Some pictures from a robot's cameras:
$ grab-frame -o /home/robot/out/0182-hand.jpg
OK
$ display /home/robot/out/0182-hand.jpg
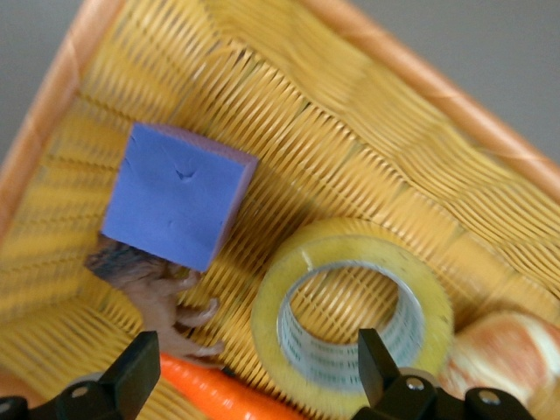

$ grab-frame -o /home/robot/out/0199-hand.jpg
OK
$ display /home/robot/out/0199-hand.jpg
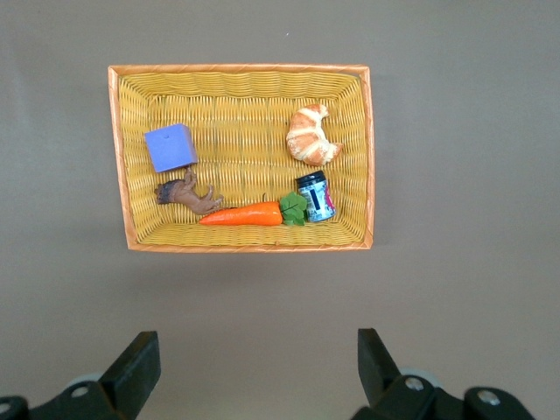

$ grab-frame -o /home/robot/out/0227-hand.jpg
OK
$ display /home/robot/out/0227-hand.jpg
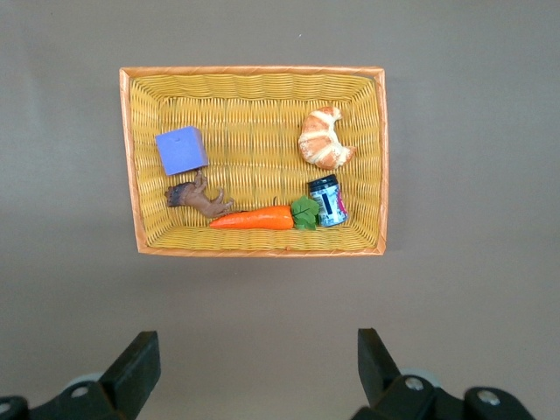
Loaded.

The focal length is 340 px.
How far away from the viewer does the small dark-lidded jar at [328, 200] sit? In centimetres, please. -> Around 53.6 centimetres.
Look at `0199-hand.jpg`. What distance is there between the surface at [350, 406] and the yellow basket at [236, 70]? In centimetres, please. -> I'd say 61.9 centimetres.
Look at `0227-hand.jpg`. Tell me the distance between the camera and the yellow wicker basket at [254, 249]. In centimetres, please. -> It's about 53.2 centimetres away.
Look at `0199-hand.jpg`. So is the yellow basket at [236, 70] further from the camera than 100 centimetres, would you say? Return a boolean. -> False
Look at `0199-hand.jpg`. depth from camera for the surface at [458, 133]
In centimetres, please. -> It's 57.6 centimetres away.
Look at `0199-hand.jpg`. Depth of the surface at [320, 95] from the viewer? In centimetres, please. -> 55.5 centimetres from the camera.
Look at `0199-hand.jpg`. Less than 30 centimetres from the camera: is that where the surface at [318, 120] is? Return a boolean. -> False
